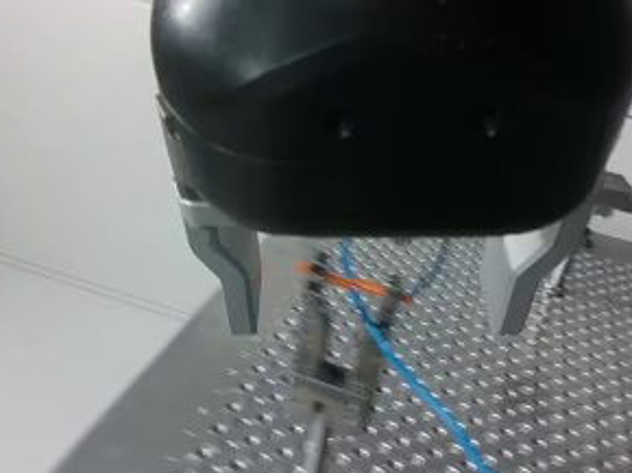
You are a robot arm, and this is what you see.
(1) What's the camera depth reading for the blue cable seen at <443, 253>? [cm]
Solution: about 59.8cm
